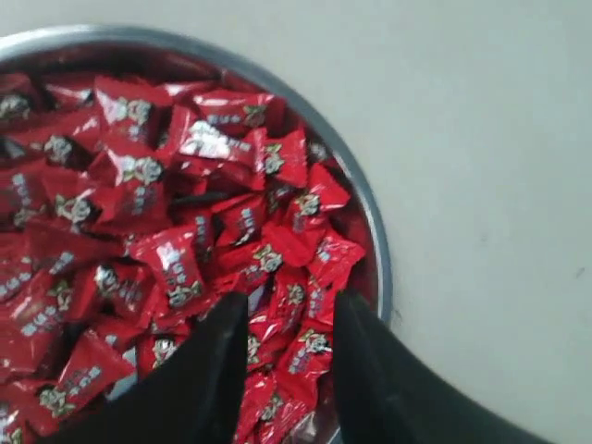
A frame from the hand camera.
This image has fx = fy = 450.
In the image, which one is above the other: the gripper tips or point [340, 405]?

the gripper tips

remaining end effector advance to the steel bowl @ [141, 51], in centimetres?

10.3

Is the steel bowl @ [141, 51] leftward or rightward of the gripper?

left

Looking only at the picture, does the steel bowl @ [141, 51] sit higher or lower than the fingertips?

higher

